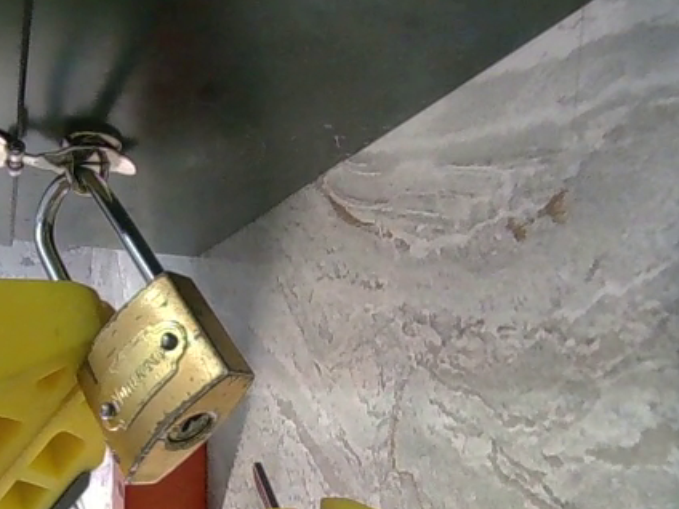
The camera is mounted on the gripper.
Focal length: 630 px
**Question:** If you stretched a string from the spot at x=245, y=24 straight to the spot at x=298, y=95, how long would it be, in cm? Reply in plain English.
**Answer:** Best guess: 2.3 centimetres.

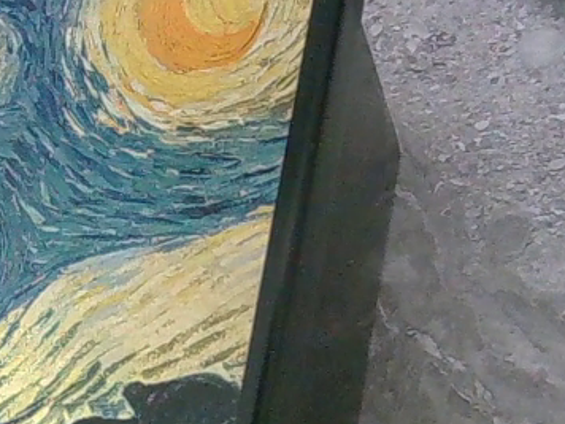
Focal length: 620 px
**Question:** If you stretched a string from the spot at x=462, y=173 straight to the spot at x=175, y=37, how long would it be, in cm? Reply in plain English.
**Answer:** Best guess: 9.5 centimetres.

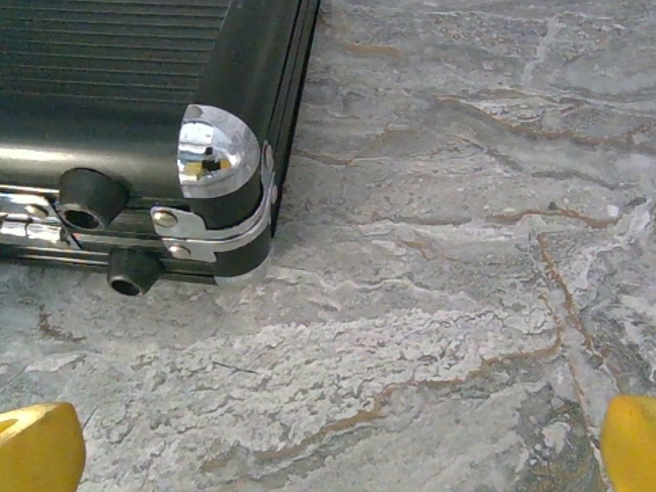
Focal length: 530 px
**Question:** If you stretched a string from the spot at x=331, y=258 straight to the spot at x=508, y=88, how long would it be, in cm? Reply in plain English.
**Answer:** Best guess: 11.3 centimetres.

